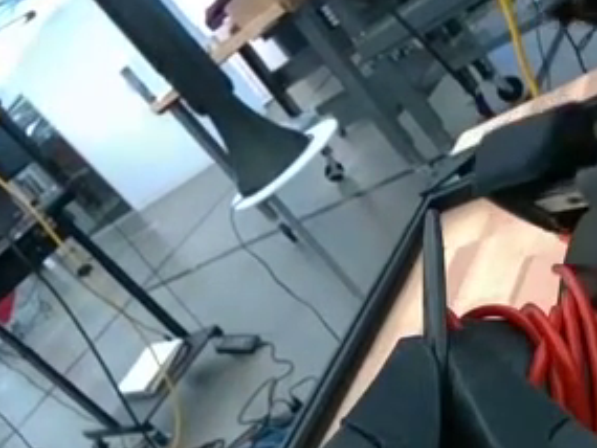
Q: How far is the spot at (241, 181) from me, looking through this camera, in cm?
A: 197.3
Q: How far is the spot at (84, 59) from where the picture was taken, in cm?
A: 543.1
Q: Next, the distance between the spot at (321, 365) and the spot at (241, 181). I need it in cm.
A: 72.0
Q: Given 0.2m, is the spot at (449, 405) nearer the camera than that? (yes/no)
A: yes
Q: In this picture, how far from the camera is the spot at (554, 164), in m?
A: 0.192
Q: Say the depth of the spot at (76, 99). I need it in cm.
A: 550.2
